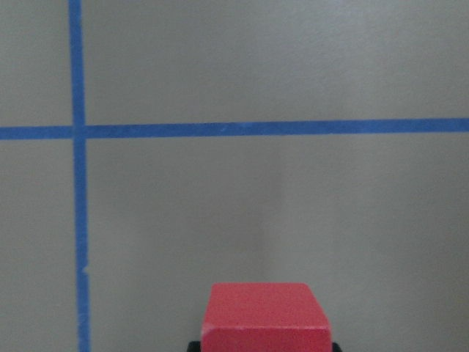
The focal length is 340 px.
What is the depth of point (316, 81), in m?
0.234
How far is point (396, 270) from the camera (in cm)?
22.9
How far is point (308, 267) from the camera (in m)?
0.232
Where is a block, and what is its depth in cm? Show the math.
Position in the image: (251, 317)
Edges: (204, 317), (326, 317)
Size in the image = 326 - 204 = 122 px
Physical size ≈ 4.9 cm
Depth = focal length · physical size / size in the image = 340 · 4.9 / 122 = 13.7 cm
